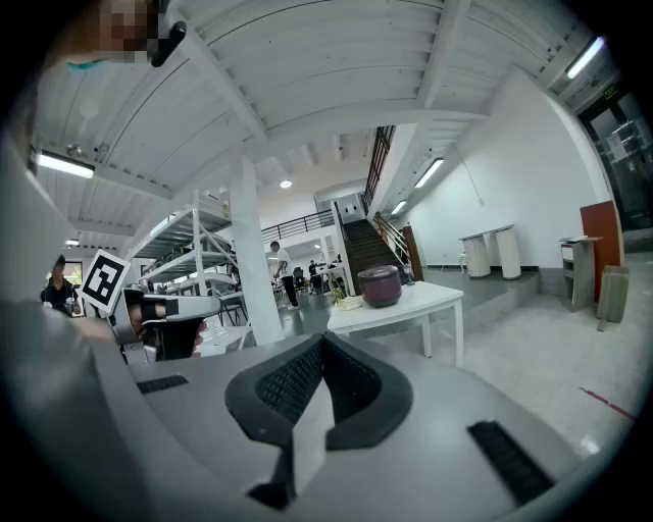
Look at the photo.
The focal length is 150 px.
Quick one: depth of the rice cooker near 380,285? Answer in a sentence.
The range from the camera to the rice cooker near 380,285 is 83.8 cm.

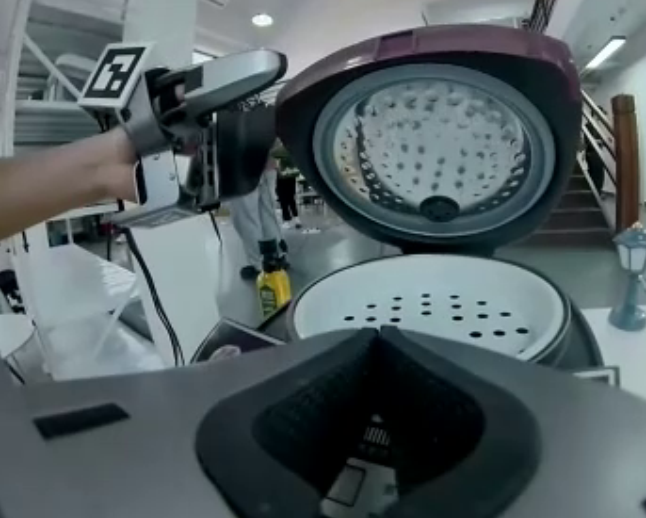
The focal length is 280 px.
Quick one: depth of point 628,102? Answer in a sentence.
The range from the camera to point 628,102 is 115.4 cm.

